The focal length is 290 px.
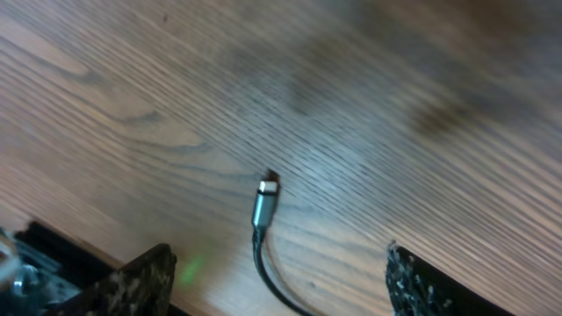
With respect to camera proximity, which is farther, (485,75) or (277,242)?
(277,242)

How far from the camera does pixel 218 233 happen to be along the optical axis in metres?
0.191

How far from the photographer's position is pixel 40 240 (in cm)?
26.7

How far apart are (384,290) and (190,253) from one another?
138 millimetres

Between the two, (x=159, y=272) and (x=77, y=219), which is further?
(x=77, y=219)

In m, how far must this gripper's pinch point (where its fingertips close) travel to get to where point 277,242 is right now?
0.083

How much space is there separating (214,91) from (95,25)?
66mm

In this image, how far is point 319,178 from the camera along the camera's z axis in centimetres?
14.0

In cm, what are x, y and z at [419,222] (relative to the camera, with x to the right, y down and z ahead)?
(6.5, 3.0, 13.4)

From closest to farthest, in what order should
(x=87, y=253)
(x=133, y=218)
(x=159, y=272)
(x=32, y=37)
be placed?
1. (x=159, y=272)
2. (x=32, y=37)
3. (x=133, y=218)
4. (x=87, y=253)

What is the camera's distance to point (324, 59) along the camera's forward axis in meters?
0.109

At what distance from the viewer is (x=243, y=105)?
132 millimetres

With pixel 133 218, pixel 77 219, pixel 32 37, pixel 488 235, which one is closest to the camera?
pixel 488 235

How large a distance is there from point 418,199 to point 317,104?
2.48 inches

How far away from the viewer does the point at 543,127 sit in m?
0.097

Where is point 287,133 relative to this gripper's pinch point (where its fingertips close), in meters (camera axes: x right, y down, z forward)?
(0.004, -0.045, 0.037)

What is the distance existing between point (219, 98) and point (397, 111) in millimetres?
78

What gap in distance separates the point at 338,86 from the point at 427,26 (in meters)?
0.035

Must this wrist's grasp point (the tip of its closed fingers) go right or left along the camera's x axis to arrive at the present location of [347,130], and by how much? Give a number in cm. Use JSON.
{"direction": "right", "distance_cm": 2.9}

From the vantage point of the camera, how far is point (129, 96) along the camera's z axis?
0.497 feet

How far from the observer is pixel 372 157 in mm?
124

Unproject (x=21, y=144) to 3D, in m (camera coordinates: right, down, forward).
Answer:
(-0.195, -0.011, 0.212)

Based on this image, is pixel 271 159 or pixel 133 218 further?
pixel 133 218

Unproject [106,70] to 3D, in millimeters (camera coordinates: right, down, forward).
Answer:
(-91, -46, 147)

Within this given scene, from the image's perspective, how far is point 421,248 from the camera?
5.60 inches

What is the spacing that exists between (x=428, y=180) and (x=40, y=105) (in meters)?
0.229

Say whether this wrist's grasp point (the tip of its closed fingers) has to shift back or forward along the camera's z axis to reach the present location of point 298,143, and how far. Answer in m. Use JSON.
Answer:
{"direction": "forward", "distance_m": 0.038}
